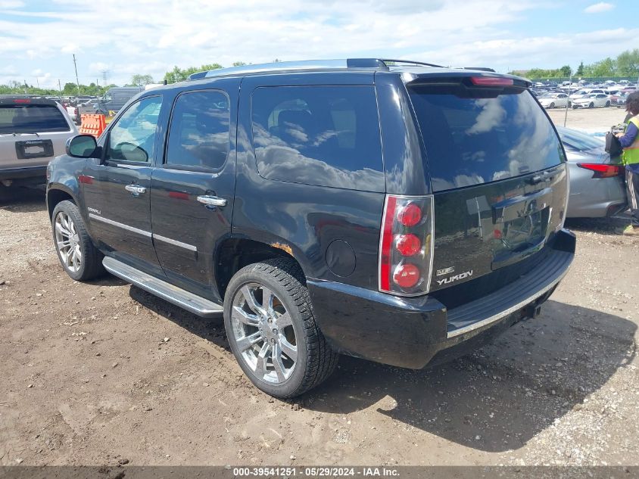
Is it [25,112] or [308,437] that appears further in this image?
[25,112]

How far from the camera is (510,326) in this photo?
315 centimetres

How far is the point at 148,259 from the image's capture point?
421 cm

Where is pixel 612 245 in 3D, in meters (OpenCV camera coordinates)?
(3.70, 0.08, 6.44)

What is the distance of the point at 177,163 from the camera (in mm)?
3737

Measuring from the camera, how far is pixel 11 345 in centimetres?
410

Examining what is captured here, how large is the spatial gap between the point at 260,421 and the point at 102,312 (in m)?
2.30

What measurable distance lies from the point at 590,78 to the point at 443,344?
57396 mm

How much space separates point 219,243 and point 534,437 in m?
2.25

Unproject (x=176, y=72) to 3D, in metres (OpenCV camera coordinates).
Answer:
(-14.61, -17.04, 51.98)

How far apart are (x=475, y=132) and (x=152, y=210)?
8.01ft

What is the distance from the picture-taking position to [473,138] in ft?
9.19

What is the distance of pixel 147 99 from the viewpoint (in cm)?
418

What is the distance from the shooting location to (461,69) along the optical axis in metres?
3.03

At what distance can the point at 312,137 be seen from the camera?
2.92m

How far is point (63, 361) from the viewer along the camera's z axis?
152 inches

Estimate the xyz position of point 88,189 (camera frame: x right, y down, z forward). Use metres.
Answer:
(-2.14, -0.46, 4.74)

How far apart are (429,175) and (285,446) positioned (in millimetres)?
1712

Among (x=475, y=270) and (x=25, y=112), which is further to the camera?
(x=25, y=112)

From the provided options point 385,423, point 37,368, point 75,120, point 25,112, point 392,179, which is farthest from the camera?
point 75,120

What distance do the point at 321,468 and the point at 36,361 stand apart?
2.44 meters

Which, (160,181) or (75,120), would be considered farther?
(75,120)

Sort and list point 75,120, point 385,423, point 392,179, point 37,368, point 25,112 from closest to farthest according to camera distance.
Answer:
point 392,179, point 385,423, point 37,368, point 25,112, point 75,120
